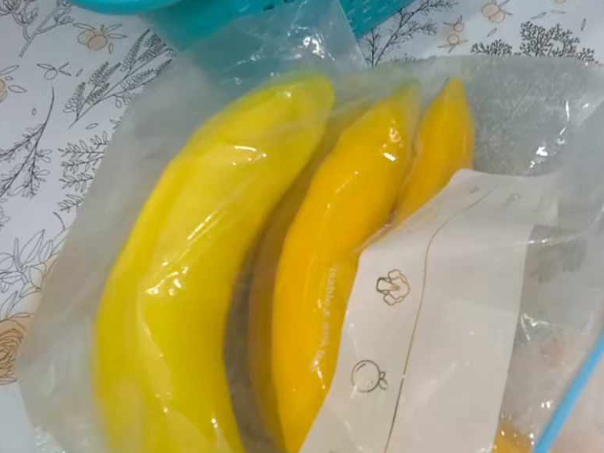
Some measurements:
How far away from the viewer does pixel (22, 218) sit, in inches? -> around 12.6 inches
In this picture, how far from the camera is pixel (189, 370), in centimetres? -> around 17.4 centimetres
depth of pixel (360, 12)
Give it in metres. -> around 0.297 metres
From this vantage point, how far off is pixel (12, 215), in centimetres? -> around 32.2 centimetres
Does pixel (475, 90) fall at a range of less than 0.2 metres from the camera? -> nope
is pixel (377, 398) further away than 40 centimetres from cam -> nope
